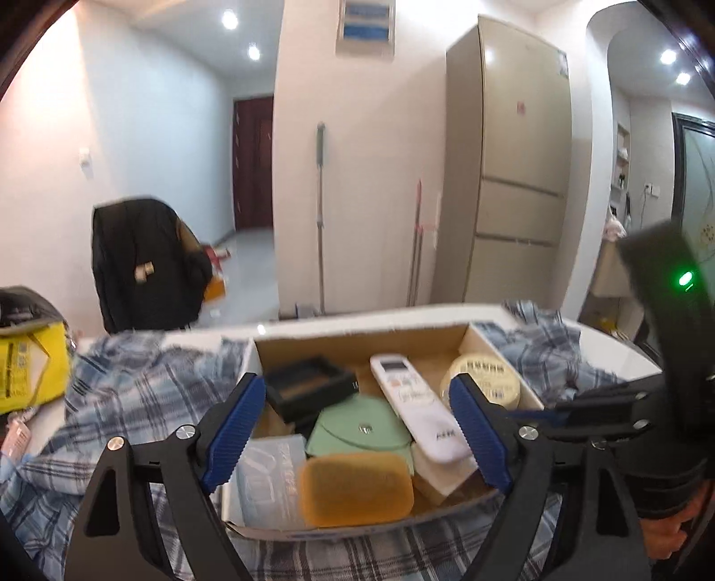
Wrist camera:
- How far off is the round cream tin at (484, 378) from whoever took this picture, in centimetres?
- ~20.8 centimetres
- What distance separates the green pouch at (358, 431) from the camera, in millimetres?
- ~178 millimetres
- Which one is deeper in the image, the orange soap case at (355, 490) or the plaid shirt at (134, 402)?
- the plaid shirt
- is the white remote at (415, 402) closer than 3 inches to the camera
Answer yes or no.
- no
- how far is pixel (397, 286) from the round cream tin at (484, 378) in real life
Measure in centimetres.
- ~147.5 centimetres
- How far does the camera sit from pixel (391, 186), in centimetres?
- ~140.9 centimetres
